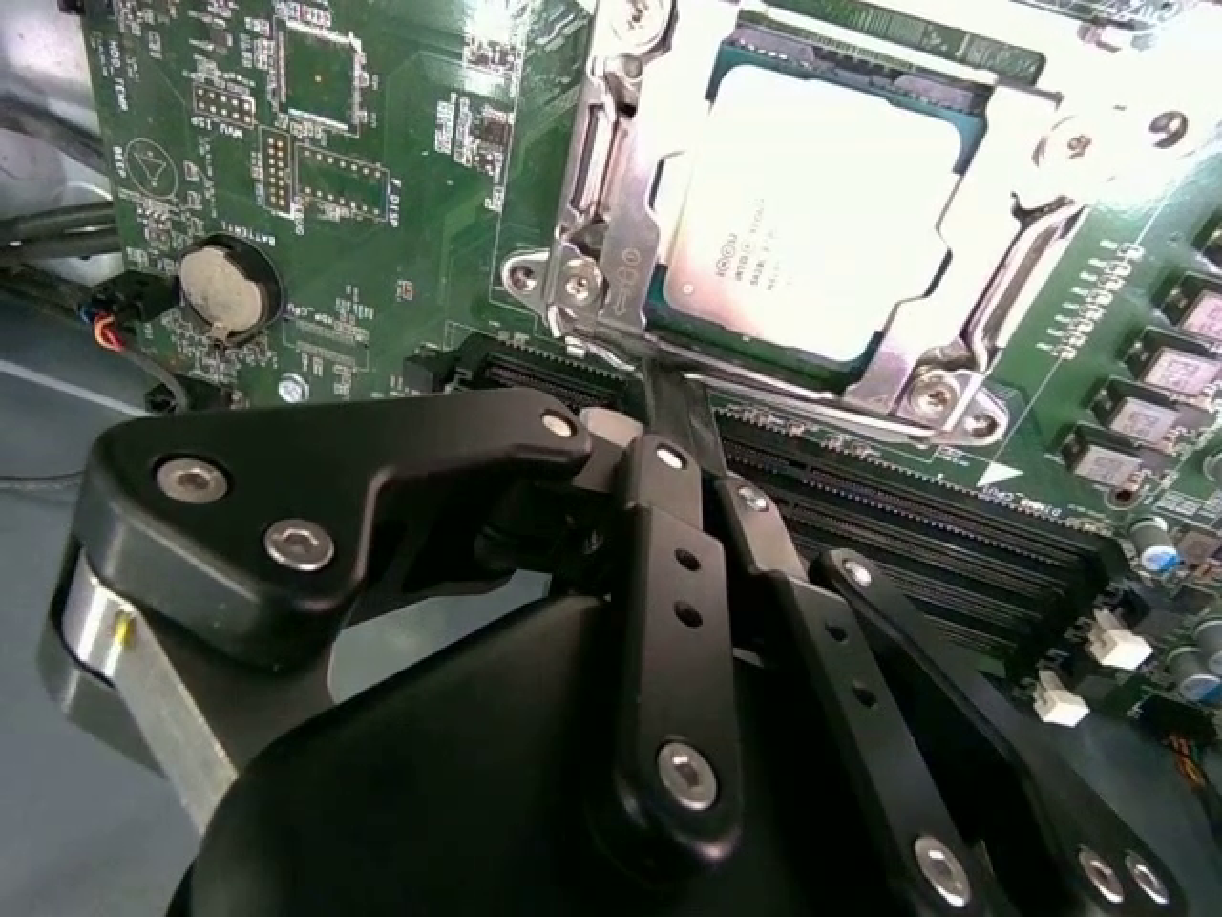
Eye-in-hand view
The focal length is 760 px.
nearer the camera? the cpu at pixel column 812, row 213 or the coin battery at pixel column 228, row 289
The cpu.

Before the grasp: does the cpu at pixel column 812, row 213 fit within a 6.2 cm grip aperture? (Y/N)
Y.

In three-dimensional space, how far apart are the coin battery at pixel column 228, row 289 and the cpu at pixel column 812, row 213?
4.9 in.

